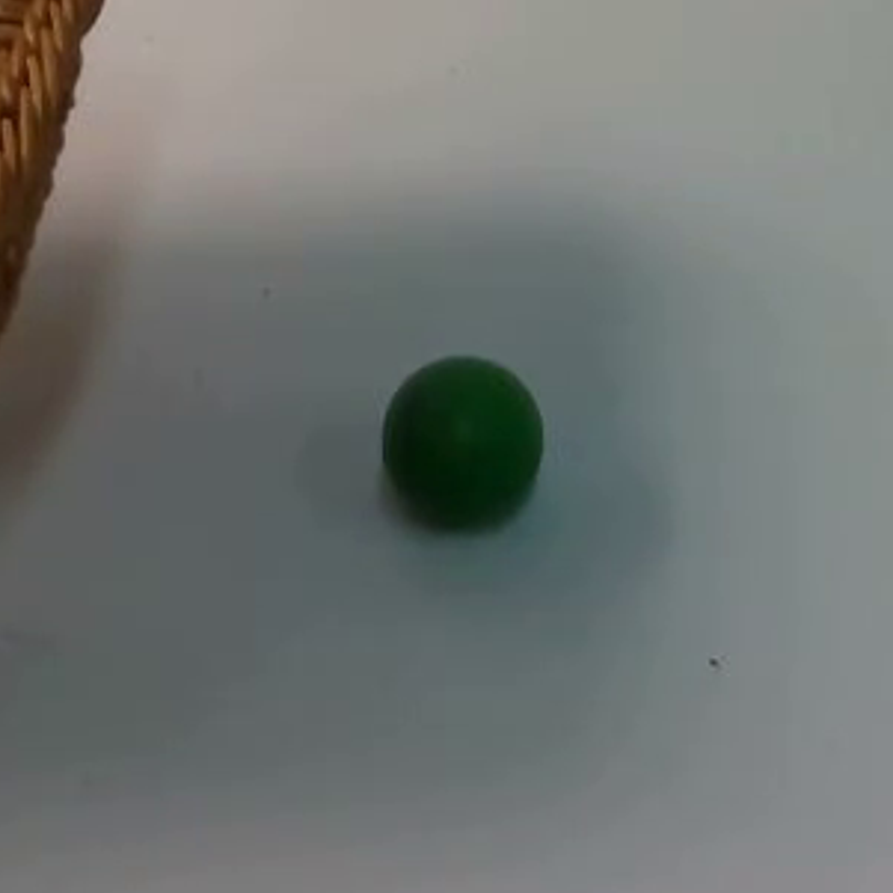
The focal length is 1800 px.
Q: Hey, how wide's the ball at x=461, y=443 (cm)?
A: about 4.3 centimetres
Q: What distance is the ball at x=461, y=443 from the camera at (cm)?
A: about 47.1 centimetres
